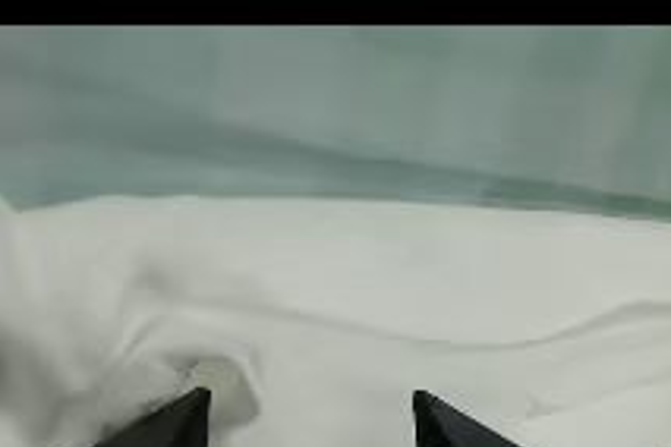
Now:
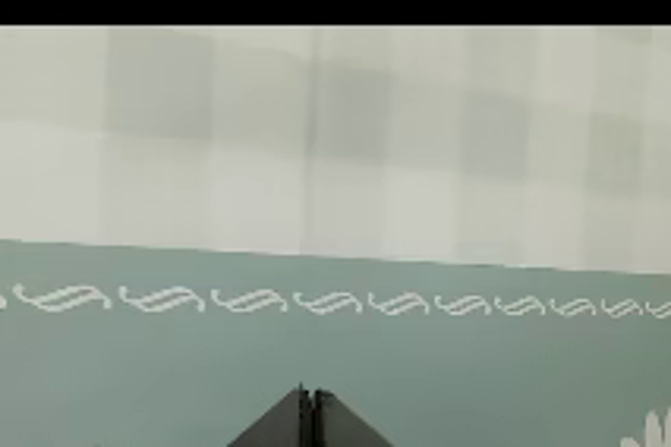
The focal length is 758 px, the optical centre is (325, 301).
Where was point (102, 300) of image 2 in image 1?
out of view
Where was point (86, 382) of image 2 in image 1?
out of view
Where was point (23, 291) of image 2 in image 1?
out of view
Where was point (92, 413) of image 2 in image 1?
out of view
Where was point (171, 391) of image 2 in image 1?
out of view
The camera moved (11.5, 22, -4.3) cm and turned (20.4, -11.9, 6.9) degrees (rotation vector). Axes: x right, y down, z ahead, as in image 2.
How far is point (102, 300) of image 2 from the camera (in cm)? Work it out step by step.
In image 1: out of view, so can't triangulate
Depth ≈ 26.2 cm
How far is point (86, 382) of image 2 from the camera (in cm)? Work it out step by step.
In image 1: out of view, so can't triangulate
Depth ≈ 26.1 cm
